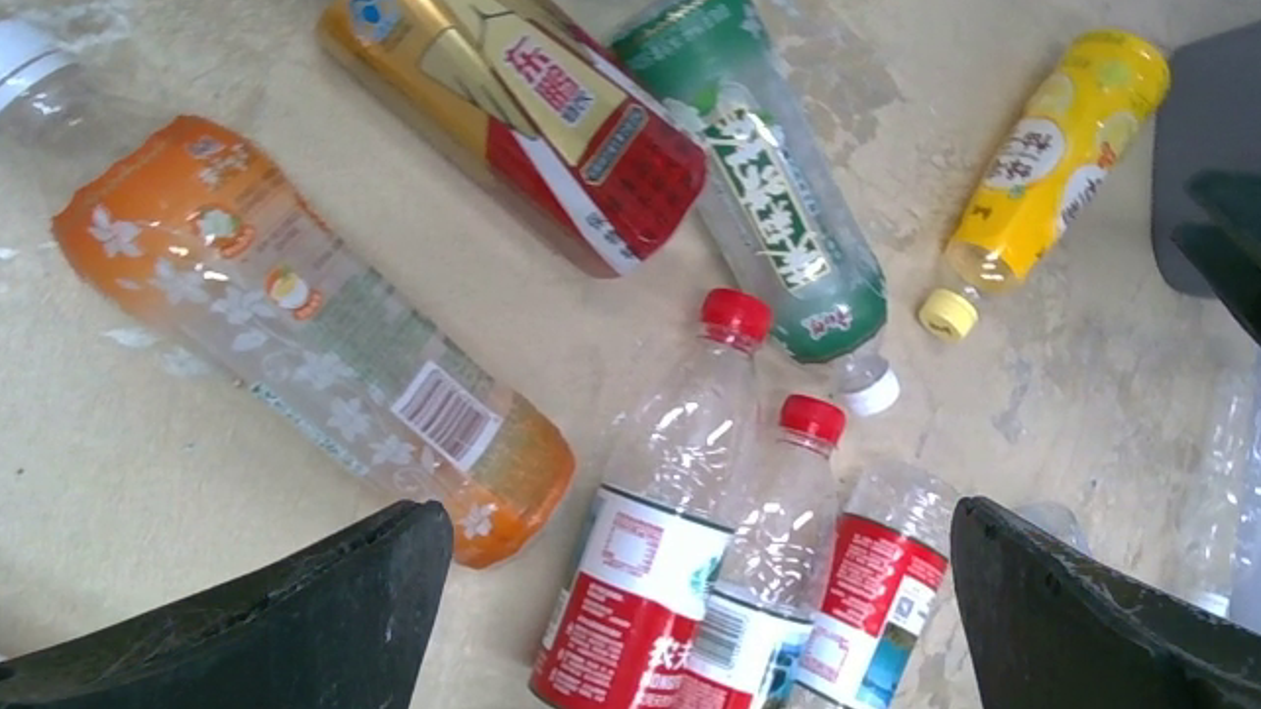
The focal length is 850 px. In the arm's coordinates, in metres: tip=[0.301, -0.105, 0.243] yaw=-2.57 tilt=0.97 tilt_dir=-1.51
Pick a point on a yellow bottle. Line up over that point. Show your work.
Yellow bottle: at (1093, 101)
Where the gripper would land: (424, 429)
Offset right in the picture ≈ 0.380 m
Offset up in the picture ≈ 0.174 m
Picture right, in the arm's axes = (cos(yaw), sin(yaw)) = (cos(-2.57), sin(-2.57)) = (-0.841, -0.541)
Picture up, in the arm's axes = (-sin(yaw), cos(yaw)) = (0.541, -0.841)
Move = offset right * picture right + offset up * picture up = 0.380 * (-0.841, -0.541) + 0.174 * (0.541, -0.841) = (-0.225, -0.352) m
New position = tip + move = (0.301, -0.105) + (-0.225, -0.352) = (0.076, -0.457) m
Distance to move = sqrt((-0.225)^2 + (-0.352)^2) = 0.418 m
Already lined up (within 0.02 m)? 0.418 >= 0.02, so no
